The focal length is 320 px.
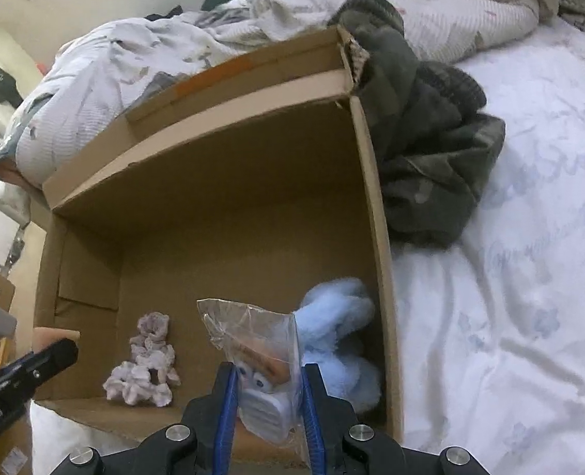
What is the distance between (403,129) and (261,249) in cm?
15.3

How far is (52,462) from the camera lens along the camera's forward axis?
223mm

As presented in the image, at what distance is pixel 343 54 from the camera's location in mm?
168

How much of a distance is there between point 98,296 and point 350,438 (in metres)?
0.302

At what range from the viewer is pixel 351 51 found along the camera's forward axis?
16.2cm

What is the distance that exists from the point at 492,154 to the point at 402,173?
78 millimetres

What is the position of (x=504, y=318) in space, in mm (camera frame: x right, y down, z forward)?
(157, 51, 190)

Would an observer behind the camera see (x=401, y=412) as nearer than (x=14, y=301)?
Yes

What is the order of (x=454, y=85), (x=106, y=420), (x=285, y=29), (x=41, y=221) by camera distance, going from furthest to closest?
(x=41, y=221)
(x=285, y=29)
(x=454, y=85)
(x=106, y=420)

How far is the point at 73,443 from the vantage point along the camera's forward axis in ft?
0.770

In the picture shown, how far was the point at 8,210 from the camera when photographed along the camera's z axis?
6.380 ft

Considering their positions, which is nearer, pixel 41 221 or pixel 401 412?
pixel 401 412

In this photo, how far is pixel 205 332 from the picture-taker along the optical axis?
25.2cm

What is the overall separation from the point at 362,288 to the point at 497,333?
0.371ft

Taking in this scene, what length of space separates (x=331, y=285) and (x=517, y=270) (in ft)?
0.499

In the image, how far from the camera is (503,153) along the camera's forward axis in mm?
256

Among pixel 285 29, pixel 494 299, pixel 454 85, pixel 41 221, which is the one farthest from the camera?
pixel 41 221

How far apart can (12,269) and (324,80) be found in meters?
2.709

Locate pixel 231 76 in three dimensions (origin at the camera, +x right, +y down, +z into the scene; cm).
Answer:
(-6.5, -18.7, 32.7)

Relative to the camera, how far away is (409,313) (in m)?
0.219

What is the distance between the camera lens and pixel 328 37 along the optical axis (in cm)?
28.5

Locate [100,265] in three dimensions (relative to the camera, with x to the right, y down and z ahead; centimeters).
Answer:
(-20.1, 2.3, 29.1)

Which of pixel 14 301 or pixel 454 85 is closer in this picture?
pixel 454 85
